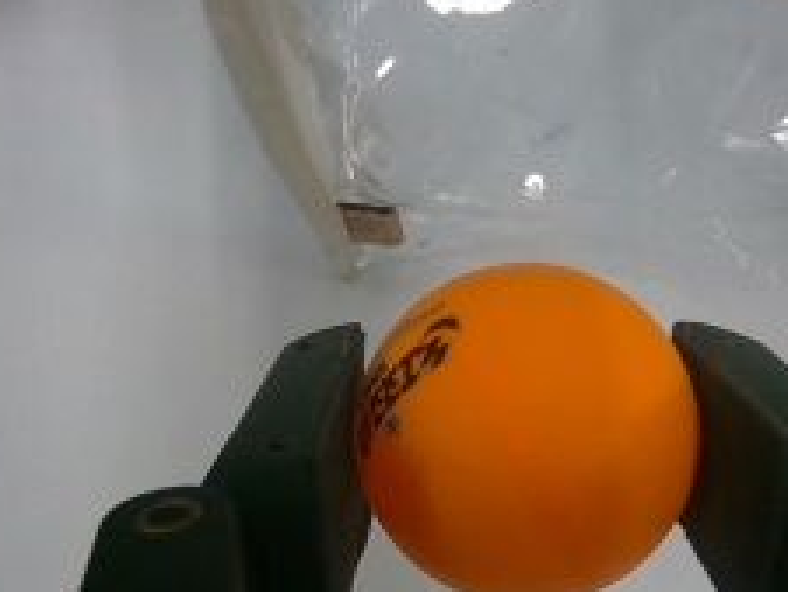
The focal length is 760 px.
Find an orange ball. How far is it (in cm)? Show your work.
Pixel: (523, 408)
Endpoints: (358, 434), (695, 434)
Apparent size = 695 - 358 = 337 px
Physical size ~ 3.9 cm
Depth = focal length * physical size / apparent size = 760 * 3.9 / 337 = 8.8 cm
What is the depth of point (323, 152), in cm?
20.3
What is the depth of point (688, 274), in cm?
27.1
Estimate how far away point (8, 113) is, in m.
0.29
